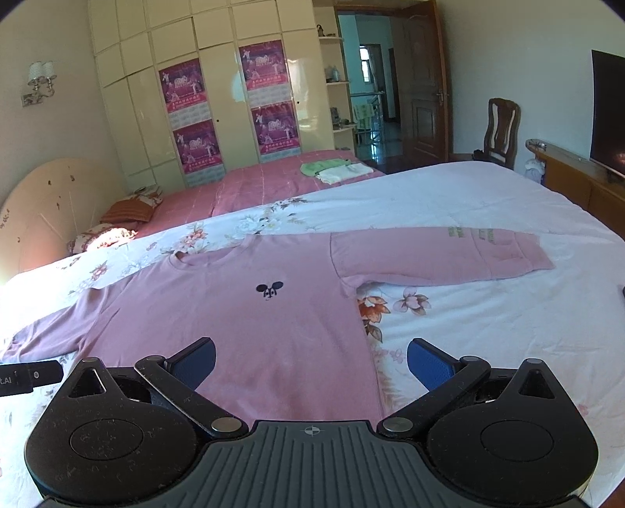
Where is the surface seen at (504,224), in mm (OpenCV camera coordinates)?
(401, -95, 510)

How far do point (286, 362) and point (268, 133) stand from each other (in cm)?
258.4

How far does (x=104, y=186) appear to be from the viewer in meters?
1.878

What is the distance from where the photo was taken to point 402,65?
108.78 inches

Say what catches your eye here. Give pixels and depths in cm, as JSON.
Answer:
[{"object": "sweater", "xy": [254, 324], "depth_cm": 40.9}]

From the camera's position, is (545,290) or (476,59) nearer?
(545,290)

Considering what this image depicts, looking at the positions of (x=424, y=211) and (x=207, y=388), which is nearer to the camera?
(x=207, y=388)

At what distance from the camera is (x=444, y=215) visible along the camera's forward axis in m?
0.572

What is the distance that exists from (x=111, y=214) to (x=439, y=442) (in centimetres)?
218.0

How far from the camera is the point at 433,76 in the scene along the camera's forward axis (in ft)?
7.763

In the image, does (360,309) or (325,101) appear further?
(325,101)

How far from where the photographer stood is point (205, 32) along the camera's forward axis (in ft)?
5.929

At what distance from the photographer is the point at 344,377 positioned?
31.8cm

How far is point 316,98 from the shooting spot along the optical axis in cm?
242.8

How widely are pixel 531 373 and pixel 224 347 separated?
0.374 m

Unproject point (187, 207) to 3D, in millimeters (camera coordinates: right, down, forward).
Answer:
(-826, -410, 1790)

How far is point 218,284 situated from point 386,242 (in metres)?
0.311

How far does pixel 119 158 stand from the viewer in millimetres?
2216
